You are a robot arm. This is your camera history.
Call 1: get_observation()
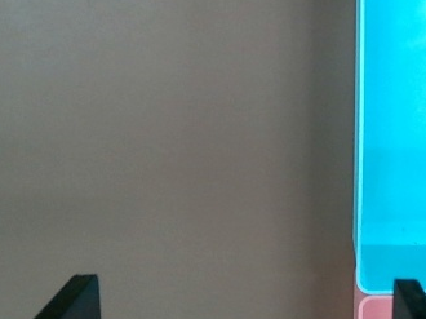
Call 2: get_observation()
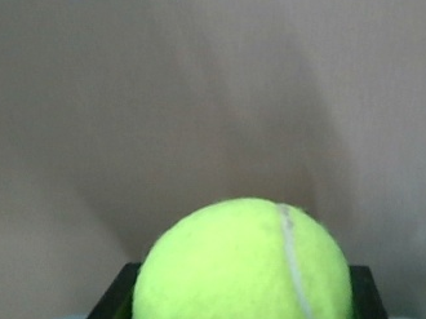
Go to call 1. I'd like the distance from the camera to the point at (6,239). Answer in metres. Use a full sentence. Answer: In camera coordinates, the point at (6,239) has a depth of 0.645 m.
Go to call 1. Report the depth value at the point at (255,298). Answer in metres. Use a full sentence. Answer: The point at (255,298) lies at roughly 0.617 m from the camera.
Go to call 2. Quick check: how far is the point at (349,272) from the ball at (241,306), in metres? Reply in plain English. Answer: Straight-line distance, the point at (349,272) to the ball at (241,306): 0.036 m.
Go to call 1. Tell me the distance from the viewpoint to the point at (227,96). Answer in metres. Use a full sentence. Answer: Along the camera's viewing axis, the point at (227,96) is 0.569 m out.
